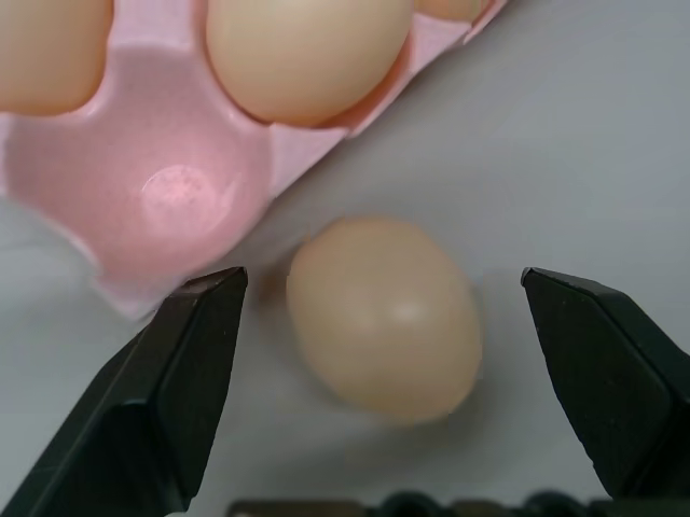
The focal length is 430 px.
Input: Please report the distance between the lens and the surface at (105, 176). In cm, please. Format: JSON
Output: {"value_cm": 9.3}
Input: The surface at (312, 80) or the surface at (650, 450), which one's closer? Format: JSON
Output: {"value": "surface at (650, 450)"}
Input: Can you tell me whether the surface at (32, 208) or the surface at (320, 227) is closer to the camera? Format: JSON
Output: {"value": "surface at (32, 208)"}
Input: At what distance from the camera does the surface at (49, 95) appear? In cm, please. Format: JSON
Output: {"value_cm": 8.3}
